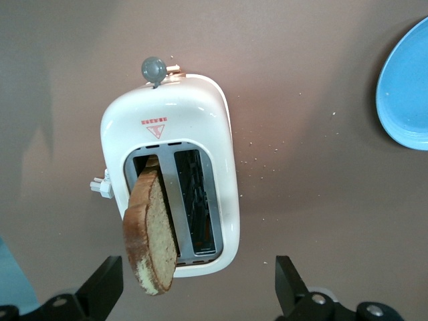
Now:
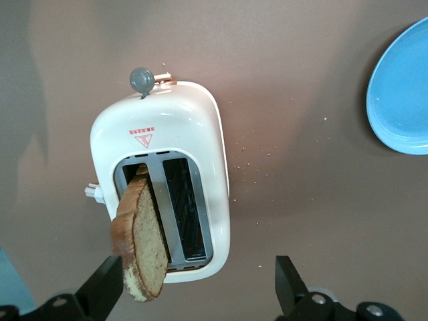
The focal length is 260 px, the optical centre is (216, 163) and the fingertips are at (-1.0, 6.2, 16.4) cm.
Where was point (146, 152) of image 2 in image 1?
[158, 143]
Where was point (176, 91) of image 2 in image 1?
[187, 82]
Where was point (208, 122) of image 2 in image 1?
[220, 113]
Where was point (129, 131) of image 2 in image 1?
[141, 121]
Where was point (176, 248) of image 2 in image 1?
[185, 242]
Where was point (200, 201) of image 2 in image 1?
[212, 194]
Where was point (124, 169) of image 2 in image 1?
[134, 161]
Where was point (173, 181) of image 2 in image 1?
[182, 174]
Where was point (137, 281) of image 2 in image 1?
[150, 273]
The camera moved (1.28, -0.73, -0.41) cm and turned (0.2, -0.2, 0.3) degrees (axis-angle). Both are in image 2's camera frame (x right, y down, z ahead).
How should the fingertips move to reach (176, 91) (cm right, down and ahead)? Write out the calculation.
Same point in image 1: (187, 82)
Lens distortion: small
Without the rotation = (187, 82) rotated by (-0.2, 0.2, -0.3) degrees = (188, 83)
Disparity in x = 188 - 176 = 12 px
Pixels from centre = 188 - 216 = -28 px
Depth = (focal length * move right - pixels from centre * move ahead) / disparity = (260 * 1.28 - (-28) * (-0.41)) / 12 = (332.8 - 11.48) / 12 = 321.32 / 12 = 26.8 cm
Right of the camera = (x - centre x) * depth / focal length = (176 - 216) * 26.8 / 260 = -4.1 cm
Down from the camera = (y - centre y) * depth / focal length = (91 - 163) * 26.8 / 260 = -7.4 cm
From the fingertips = (right, down, depth) - fingertips = (-4.1, -7.4, 26.8) - (-1.0, 6.2, 16.4) = (-3.1, -13.6, 10.4) cm
If I closed now, would that point be between the fingertips? no
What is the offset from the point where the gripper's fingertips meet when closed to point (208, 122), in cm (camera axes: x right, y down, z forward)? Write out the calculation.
Same point in image 1: (220, 113)
Lens distortion: small
Without the rotation = (220, 113) rotated by (-0.2, 0.2, -0.3) degrees = (221, 114)
Disparity in x = 221 - 208 = 13 px
Pixels from centre = 221 - 216 = 5 px
Depth = (focal length * move right - pixels from centre * move ahead) / disparity = (260 * 1.28 - 5 * (-0.41)) / 13 = (332.8 - (-2.05)) / 13 = 334.85 / 13 = 25.8 cm
Right of the camera = (x - centre x) * depth / focal length = (208 - 216) * 25.8 / 260 = -0.8 cm
Down from the camera = (y - centre y) * depth / focal length = (122 - 163) * 25.8 / 260 = -4.1 cm
From the fingertips = (right, down, depth) - fingertips = (-0.8, -4.1, 25.8) - (-1.0, 6.2, 16.4) = (0.2, -10.3, 9.4) cm
If I closed now, would that point be between the fingertips? no
